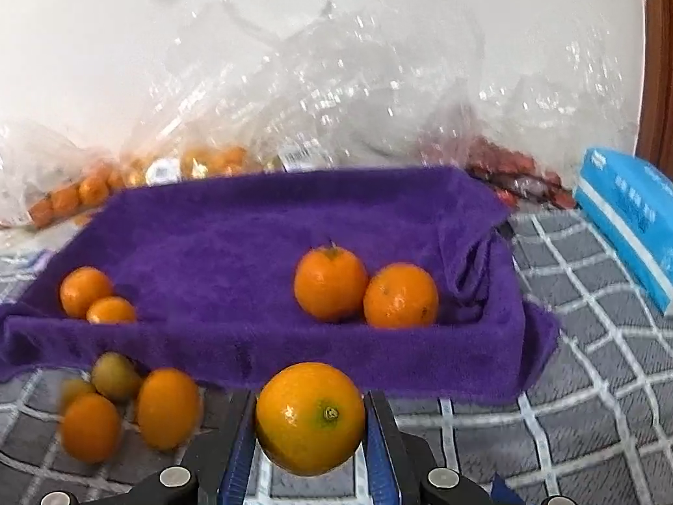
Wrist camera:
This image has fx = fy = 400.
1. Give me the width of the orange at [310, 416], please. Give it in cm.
about 3.0 cm
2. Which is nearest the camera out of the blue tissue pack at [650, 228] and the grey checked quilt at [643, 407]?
the grey checked quilt
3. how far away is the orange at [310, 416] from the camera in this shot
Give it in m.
about 0.099 m
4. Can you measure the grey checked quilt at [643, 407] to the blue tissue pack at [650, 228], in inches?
about 5.4 in
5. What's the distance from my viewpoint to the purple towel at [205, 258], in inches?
about 12.1 in
